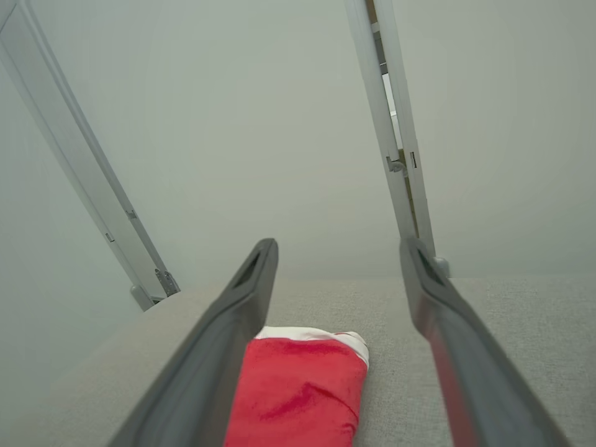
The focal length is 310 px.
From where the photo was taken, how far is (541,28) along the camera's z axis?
0.444 metres

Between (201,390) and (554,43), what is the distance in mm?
663

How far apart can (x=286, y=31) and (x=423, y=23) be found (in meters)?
0.283

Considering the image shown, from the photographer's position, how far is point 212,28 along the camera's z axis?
0.729 meters

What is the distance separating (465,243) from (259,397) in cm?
56.6

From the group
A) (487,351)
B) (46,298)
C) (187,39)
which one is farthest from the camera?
(46,298)

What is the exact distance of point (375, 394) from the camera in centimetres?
29.1

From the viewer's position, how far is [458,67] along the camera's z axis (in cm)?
52.7

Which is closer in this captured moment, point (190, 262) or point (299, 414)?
point (299, 414)

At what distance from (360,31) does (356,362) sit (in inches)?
23.33

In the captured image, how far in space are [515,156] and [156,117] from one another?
3.094 ft

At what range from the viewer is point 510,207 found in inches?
22.84

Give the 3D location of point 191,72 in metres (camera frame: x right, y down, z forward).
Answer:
(-0.274, -0.391, 0.815)

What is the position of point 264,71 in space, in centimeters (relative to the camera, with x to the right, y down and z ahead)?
(-7.6, -35.3, 71.5)

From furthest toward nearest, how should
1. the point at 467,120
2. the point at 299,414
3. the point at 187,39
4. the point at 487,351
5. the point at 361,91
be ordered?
1. the point at 187,39
2. the point at 361,91
3. the point at 467,120
4. the point at 299,414
5. the point at 487,351

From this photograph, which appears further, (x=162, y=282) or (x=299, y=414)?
(x=162, y=282)

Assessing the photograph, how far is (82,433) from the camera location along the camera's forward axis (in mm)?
399

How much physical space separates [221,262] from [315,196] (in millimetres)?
486

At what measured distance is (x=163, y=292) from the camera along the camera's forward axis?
1.331 meters

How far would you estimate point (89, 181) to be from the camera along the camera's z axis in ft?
3.721

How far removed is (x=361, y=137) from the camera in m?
0.673

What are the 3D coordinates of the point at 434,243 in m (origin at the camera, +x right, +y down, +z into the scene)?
(0.321, 0.047, 0.694)

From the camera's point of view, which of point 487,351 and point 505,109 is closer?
point 487,351
